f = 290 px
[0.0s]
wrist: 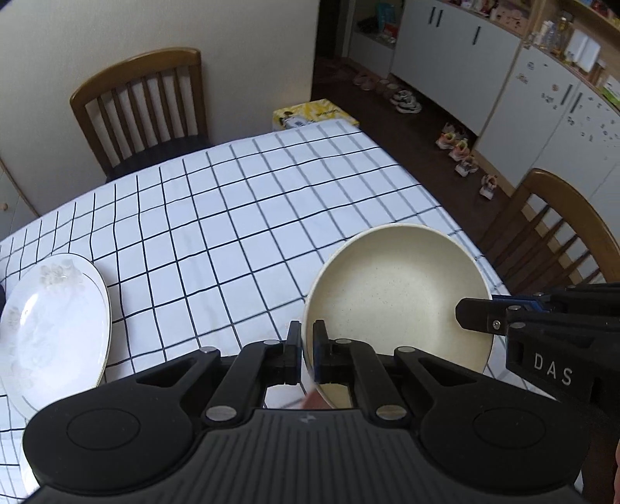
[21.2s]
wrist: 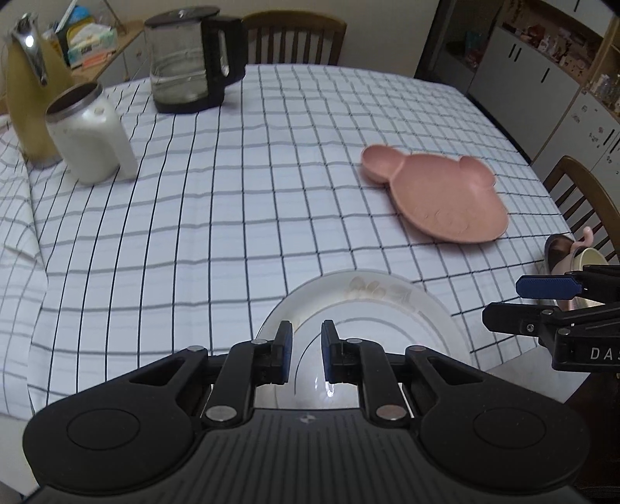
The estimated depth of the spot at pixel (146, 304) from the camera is 257 mm.
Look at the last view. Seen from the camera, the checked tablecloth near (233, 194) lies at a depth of 342 mm.
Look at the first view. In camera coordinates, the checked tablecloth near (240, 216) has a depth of 344 mm.
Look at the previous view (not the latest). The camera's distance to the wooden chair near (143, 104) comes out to 771 mm.
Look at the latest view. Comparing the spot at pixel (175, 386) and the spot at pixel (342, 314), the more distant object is the spot at pixel (342, 314).
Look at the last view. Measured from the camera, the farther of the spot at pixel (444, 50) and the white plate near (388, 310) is the spot at pixel (444, 50).
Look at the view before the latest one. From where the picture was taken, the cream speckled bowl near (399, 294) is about 180 mm away.
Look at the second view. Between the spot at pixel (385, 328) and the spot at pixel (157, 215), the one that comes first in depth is the spot at pixel (385, 328).
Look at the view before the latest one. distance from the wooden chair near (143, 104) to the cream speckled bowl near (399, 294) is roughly 1016 mm
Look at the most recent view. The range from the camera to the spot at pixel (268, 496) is 36 mm.
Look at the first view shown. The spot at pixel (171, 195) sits 356 mm from the camera.
